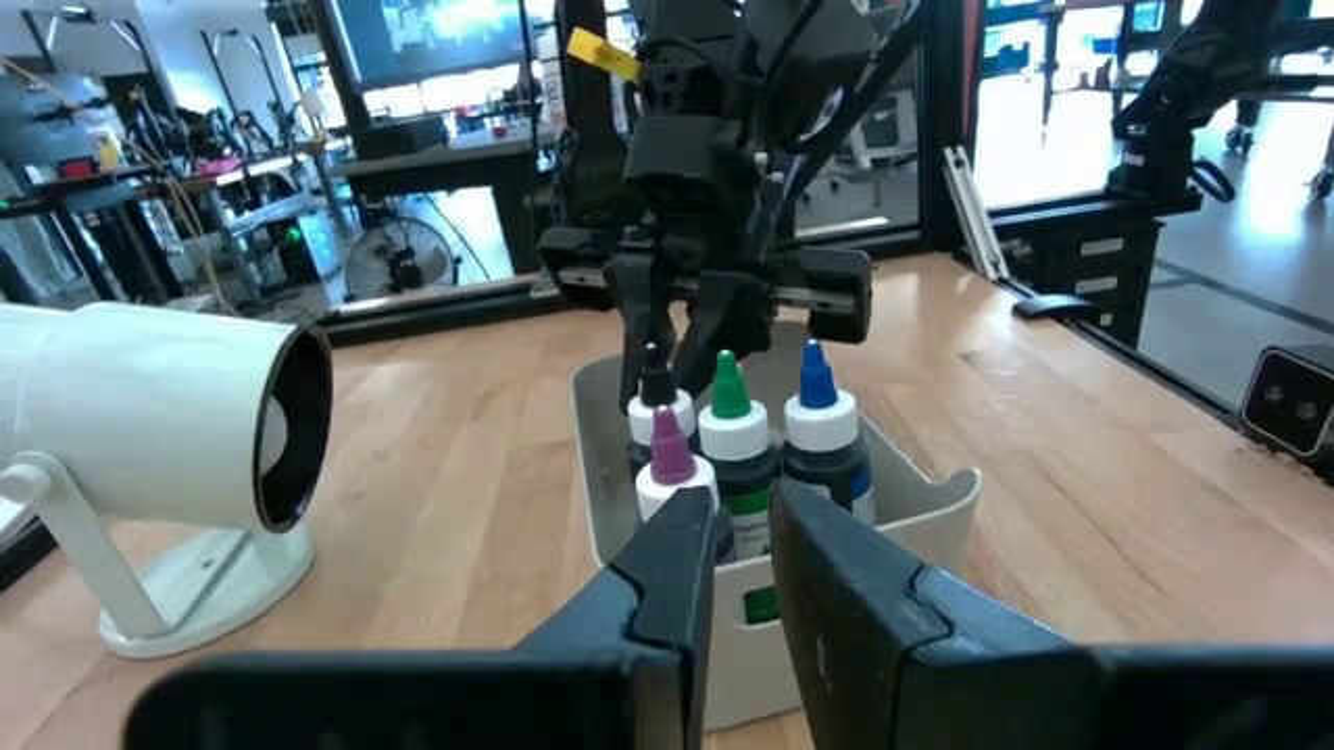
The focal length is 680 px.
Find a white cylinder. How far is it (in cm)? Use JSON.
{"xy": [155, 382], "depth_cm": 29.4}
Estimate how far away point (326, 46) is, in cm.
109.2
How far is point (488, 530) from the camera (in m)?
0.39
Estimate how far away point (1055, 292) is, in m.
0.75
